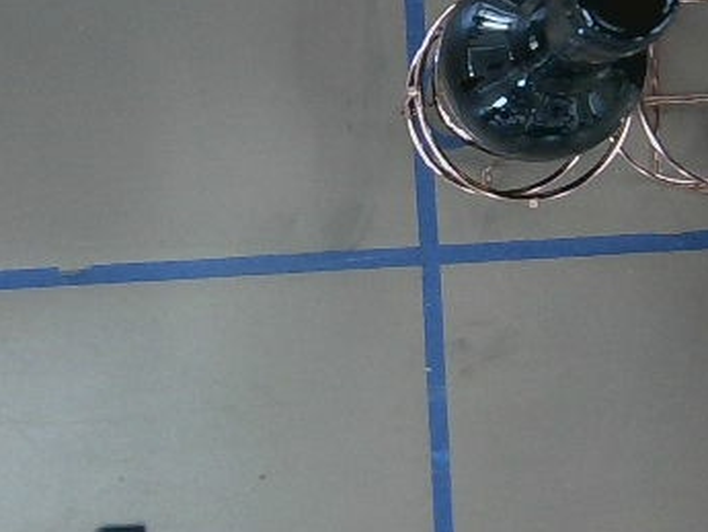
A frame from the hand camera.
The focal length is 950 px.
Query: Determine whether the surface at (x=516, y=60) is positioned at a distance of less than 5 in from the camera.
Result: no
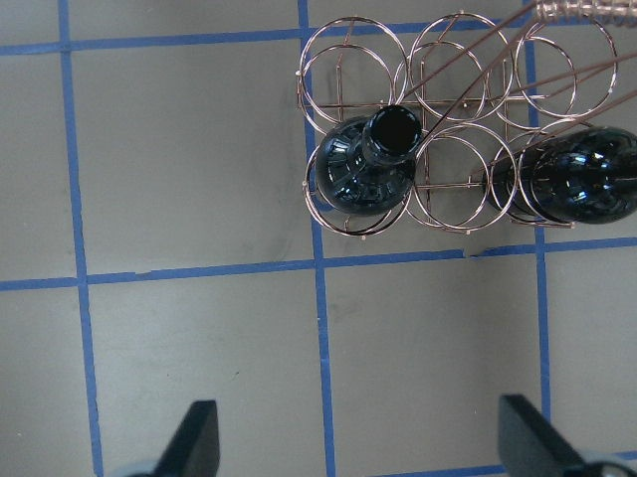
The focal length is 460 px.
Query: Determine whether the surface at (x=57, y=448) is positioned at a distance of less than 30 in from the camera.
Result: yes
